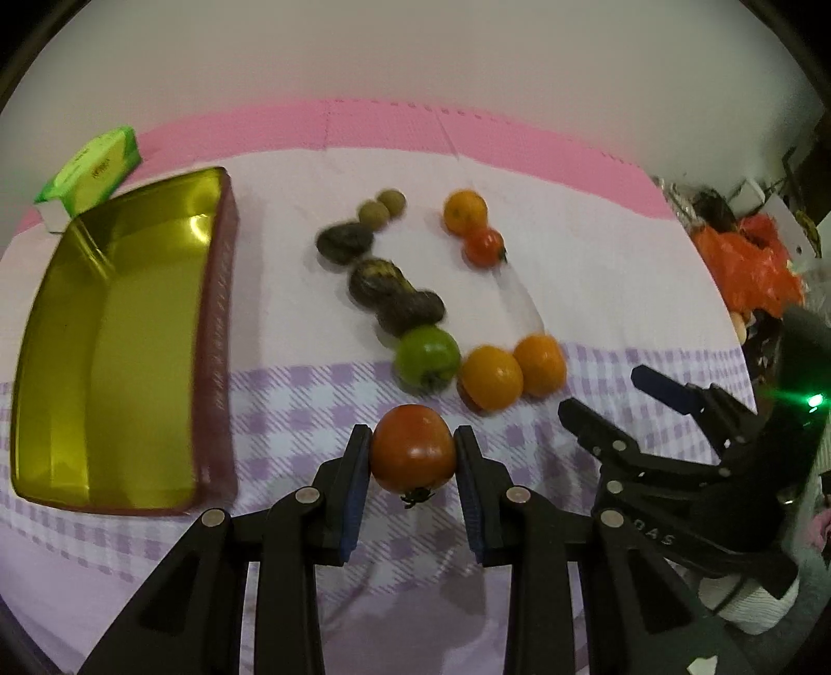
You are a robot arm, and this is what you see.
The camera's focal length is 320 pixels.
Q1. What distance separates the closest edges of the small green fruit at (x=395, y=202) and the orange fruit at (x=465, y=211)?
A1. 3.1 centimeters.

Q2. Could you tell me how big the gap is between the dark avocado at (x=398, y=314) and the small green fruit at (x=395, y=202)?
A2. 9.8 centimeters.

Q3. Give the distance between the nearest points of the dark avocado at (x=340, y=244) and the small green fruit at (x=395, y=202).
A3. 4.3 centimeters.

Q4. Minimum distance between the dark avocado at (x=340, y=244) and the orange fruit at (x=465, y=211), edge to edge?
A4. 7.1 centimeters.

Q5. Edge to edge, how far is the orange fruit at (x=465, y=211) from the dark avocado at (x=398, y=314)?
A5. 9.1 centimeters.

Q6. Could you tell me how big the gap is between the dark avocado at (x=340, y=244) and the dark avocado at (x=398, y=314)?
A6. 4.8 centimeters.

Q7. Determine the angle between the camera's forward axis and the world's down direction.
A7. 30 degrees.

